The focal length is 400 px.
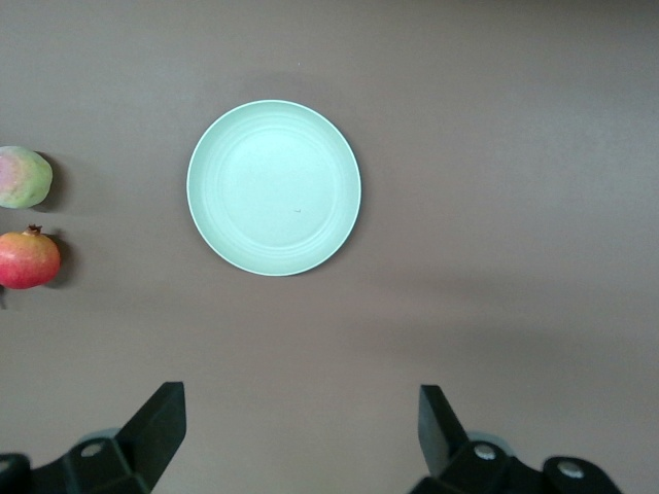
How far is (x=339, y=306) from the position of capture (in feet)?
1.87

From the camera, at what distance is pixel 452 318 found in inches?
22.51

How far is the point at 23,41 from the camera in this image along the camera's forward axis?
1.690 ft

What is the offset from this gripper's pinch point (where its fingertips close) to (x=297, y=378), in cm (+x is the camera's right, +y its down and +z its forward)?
(-4.1, 13.3, 42.9)

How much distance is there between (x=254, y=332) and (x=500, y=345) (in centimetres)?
35.9

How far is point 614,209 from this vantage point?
0.54 meters

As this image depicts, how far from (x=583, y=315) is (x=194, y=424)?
601mm

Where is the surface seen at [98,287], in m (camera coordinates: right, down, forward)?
(-0.339, 0.057, 0.573)

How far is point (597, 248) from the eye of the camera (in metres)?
0.55

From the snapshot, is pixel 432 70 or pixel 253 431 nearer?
pixel 432 70

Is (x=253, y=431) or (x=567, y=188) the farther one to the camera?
(x=253, y=431)

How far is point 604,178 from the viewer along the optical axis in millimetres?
533

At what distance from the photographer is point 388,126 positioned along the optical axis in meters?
0.53

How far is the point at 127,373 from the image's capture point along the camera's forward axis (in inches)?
23.47

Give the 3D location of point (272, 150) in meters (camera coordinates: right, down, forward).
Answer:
(-0.080, -0.130, 0.530)

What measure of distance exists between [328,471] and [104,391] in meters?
0.37

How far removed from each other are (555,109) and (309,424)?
565 mm

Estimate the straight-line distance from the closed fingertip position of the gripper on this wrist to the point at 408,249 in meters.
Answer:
0.41

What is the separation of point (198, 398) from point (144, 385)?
83mm

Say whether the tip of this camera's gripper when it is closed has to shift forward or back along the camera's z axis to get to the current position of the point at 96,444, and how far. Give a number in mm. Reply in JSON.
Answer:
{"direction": "back", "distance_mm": 52}

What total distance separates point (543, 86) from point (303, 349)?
484mm

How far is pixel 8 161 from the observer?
484mm

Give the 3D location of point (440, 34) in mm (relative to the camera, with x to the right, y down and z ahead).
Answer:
(138, -274, 505)

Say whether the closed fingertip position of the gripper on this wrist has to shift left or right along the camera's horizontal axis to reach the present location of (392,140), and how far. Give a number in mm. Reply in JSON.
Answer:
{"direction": "right", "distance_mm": 91}
